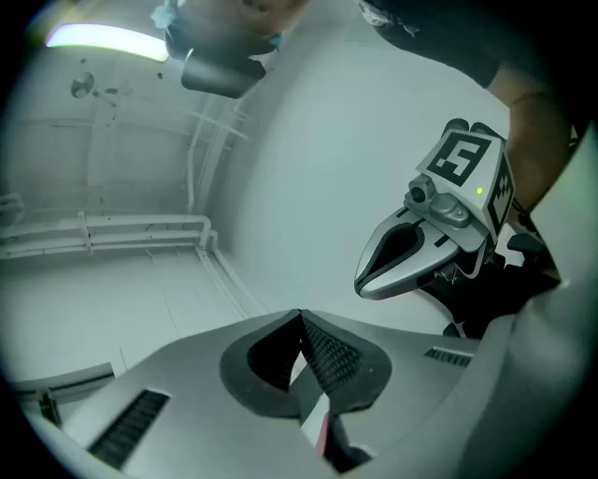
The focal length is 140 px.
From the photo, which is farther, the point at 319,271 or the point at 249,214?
the point at 249,214

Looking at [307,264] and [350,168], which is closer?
[350,168]

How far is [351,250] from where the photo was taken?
1156 millimetres

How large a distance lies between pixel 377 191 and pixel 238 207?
1.678 m

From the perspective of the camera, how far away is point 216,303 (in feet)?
3.985

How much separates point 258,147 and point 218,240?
5.067 feet

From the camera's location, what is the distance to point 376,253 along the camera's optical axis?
0.128 meters

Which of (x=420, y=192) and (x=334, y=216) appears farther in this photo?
(x=334, y=216)

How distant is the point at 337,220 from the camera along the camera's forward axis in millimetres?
1203

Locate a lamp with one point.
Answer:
(104,38)

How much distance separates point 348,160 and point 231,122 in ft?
4.912

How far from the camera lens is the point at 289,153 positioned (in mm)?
1368

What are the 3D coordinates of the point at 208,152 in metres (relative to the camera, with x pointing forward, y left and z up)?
(1.495, 1.224, 1.159)

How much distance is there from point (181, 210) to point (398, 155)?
8.951ft

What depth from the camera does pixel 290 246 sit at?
146.0 centimetres

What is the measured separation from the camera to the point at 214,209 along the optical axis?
7.032ft

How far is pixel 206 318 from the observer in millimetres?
1037

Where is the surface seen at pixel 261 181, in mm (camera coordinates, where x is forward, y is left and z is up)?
(1593, 486, 718)
